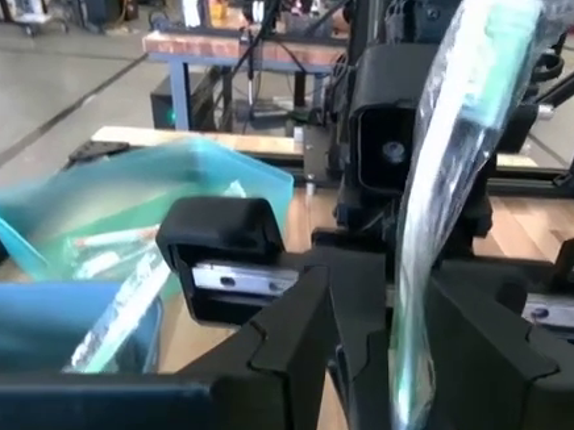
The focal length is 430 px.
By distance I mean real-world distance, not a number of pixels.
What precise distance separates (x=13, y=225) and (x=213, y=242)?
0.38 metres

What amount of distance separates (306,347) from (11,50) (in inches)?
230.39

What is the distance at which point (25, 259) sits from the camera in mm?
402

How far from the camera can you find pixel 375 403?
0.11 m

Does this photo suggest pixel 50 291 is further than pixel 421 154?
Yes

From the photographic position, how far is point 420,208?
97 millimetres

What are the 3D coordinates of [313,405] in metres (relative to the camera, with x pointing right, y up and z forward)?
(0.005, -0.036, 0.080)

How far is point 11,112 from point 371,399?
3.91 metres

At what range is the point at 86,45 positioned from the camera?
5247 mm

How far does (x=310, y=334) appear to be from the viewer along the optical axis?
0.07 m

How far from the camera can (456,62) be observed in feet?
0.29

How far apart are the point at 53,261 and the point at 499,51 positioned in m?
0.47

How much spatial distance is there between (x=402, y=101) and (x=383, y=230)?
5.3cm

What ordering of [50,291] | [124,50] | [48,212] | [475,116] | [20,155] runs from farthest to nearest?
[124,50], [20,155], [48,212], [50,291], [475,116]

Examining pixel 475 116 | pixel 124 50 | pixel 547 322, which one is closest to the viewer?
pixel 475 116

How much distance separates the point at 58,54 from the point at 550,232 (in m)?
5.39

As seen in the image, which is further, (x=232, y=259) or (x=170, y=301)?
(x=170, y=301)

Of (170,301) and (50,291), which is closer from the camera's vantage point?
(50,291)

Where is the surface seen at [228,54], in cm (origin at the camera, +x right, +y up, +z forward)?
(-20.5, 57.9, 157.7)

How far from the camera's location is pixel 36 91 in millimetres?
3796

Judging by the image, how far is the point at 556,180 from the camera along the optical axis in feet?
2.00

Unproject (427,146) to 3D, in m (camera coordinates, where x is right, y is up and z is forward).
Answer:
(0.032, 0.016, 0.094)

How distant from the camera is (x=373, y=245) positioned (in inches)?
6.70
